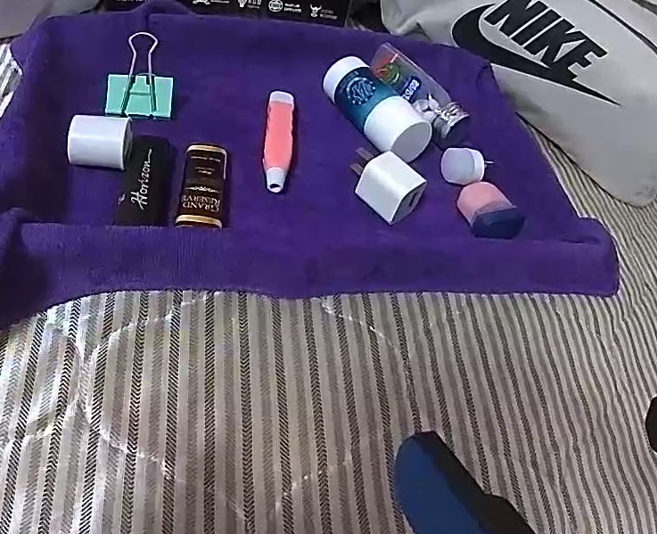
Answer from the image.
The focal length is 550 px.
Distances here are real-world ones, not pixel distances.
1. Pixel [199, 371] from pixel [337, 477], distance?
7.6 centimetres
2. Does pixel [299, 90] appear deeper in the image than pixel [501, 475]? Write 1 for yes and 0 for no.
1
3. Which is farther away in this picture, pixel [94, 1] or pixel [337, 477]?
Pixel [94, 1]
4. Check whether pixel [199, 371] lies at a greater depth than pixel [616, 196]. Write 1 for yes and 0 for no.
0
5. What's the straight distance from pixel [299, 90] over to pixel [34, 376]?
26.0 centimetres
